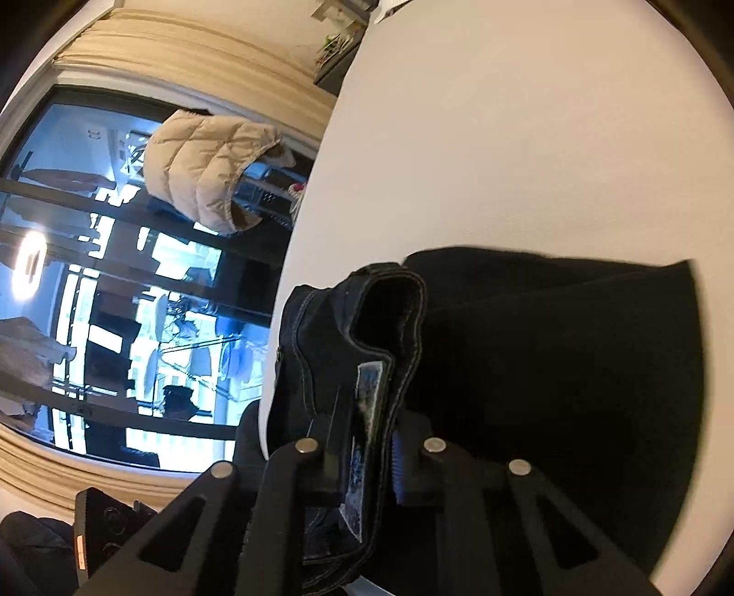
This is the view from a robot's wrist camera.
Out of the spot at <234, 310> and the spot at <539, 147>, the one further from the camera is the spot at <234, 310>.
A straight line from the spot at <191, 169> to the spot at <450, 460> would be 126 centimetres long.
Ranking the spot at <403, 446> and the spot at <256, 205> by depth, the farther comes out as the spot at <256, 205>.
Of the two, the spot at <190, 457> and the spot at <450, 460>, the one nearest the camera is the spot at <450, 460>.
From the viewpoint of this photo, the spot at <191, 169> is 86 centimetres away.
The straight-line distance between the spot at <190, 457> and the spot at <403, 446> is 315 centimetres.
